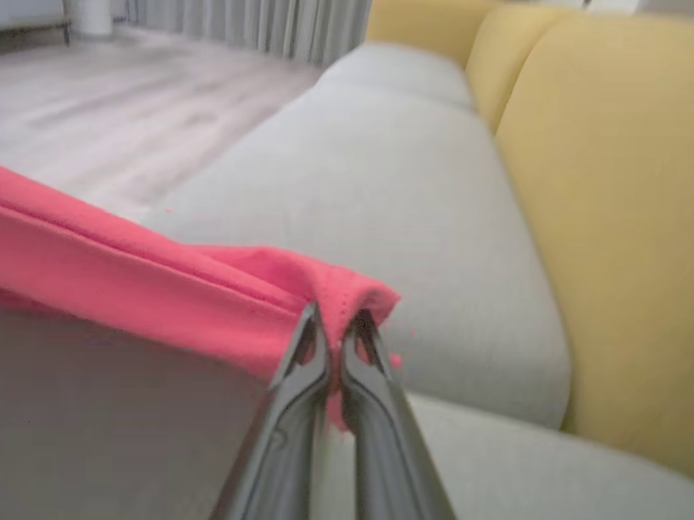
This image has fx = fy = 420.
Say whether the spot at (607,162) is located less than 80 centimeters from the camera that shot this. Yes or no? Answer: yes
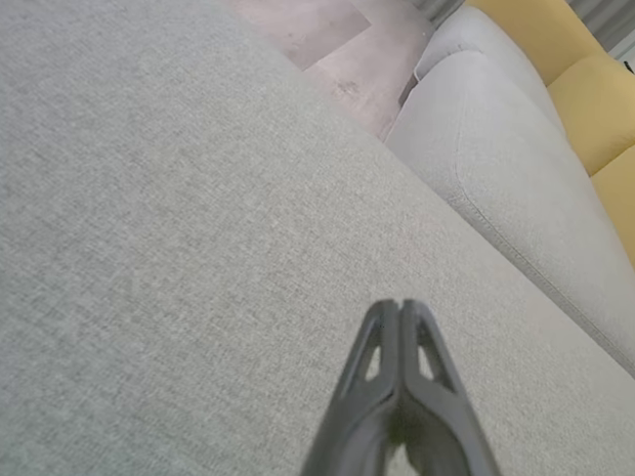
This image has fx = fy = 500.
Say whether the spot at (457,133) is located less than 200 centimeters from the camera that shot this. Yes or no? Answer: yes
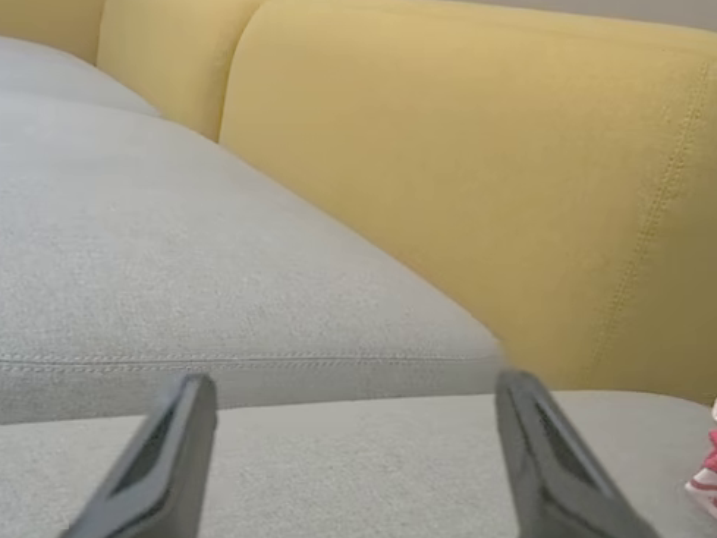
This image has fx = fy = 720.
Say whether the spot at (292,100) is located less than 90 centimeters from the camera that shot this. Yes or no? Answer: no
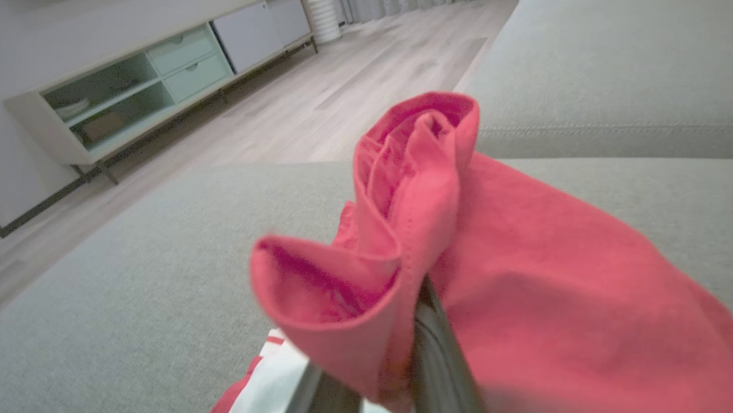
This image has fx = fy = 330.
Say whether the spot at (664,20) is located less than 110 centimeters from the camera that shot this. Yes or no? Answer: yes
